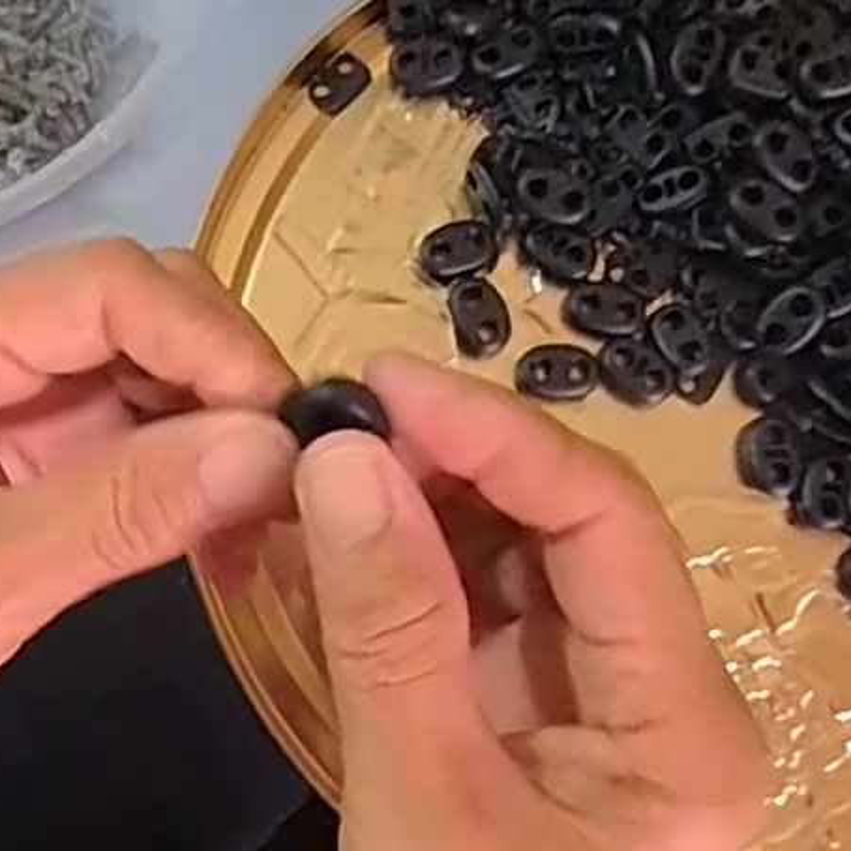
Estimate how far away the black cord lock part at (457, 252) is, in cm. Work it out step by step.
Edge pixels: (417, 263), (496, 237)
Real size ≈ 2.4 cm
Size in the image = sqrt((496 - 417)^2 + (263 - 237)^2) = 83 px
Focal length ≈ 1080 px
Depth = focal length * real size / size in the image = 1080 * 2.4 / 83 = 31.2 cm
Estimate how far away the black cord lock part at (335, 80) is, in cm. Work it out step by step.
Edge pixels: (314, 106), (361, 60)
Real size ≈ 2.0 cm
Size in the image = sqrt((361 - 314)^2 + (106 - 60)^2) = 66 px
Depth = focal length * real size / size in the image = 1080 * 2.0 / 66 = 32.7 cm
